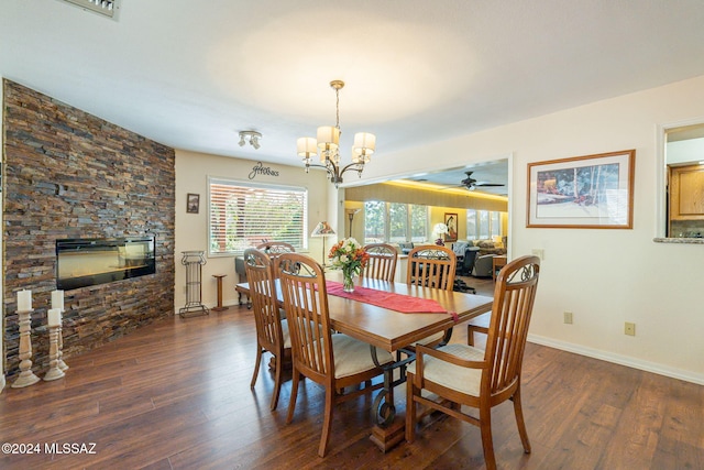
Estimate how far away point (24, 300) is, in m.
2.500
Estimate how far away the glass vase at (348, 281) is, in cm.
250.2
